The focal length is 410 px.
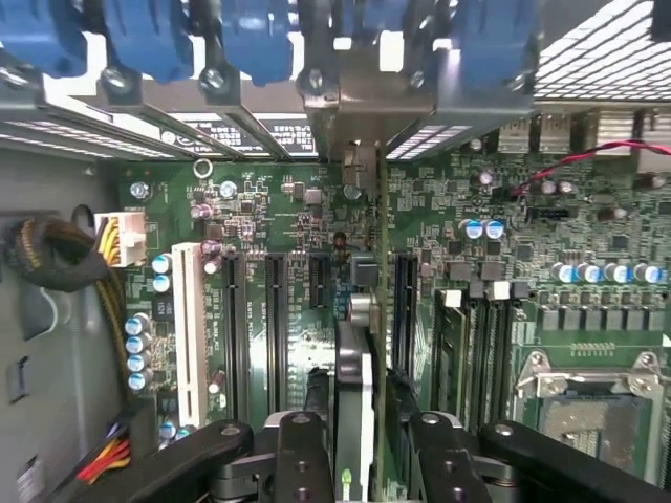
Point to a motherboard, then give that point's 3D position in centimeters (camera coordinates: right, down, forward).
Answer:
[282,220], at (-2.5, -1.7, 19.5)

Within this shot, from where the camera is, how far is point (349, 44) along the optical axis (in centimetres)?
8.1

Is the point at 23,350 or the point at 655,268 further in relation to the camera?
the point at 655,268

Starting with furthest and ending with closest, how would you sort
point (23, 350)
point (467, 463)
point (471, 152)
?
point (471, 152) > point (23, 350) > point (467, 463)

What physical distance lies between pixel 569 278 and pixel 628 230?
4.0 centimetres

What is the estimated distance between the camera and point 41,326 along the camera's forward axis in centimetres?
15.3

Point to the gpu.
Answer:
(355, 378)

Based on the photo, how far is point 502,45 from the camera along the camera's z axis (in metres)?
0.071

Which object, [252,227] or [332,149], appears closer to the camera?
[332,149]

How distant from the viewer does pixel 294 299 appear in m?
0.200

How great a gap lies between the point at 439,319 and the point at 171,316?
0.129 metres

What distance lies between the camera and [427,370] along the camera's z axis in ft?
0.668

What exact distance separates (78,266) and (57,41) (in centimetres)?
9.7

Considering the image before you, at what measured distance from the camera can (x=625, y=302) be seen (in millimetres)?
200

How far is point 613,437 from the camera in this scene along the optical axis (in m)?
0.208

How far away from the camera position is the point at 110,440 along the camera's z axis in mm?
178

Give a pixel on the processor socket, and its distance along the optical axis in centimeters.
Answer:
[599,410], 20.6 centimeters

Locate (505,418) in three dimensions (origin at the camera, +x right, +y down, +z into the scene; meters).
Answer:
(0.086, 0.082, 0.207)

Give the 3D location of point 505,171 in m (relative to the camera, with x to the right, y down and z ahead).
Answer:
(0.080, -0.040, 0.192)

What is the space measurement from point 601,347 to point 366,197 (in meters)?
0.139
